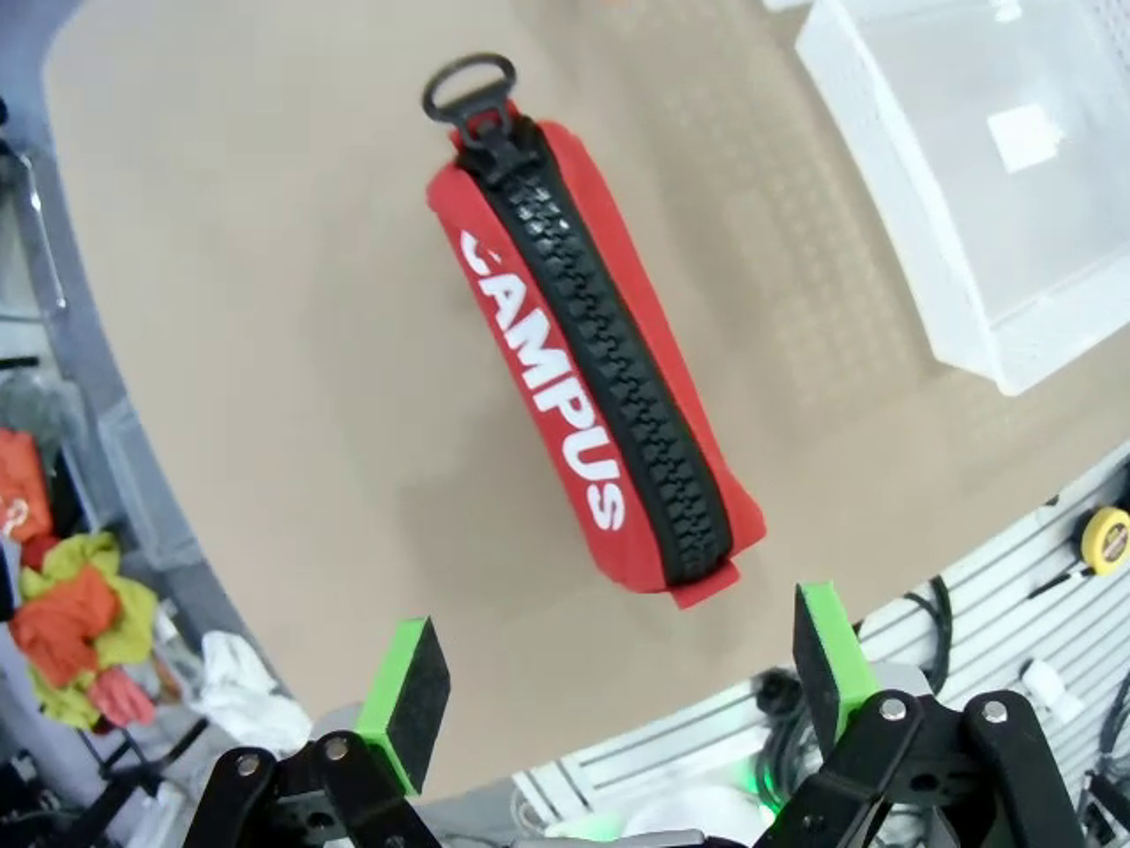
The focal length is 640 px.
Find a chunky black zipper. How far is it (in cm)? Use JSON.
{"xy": [512, 166], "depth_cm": 21.8}
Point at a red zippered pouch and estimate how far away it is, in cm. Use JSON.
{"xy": [523, 204], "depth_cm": 21.6}
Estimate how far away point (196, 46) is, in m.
0.288
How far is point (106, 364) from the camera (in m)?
1.189
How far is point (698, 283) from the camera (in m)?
0.312
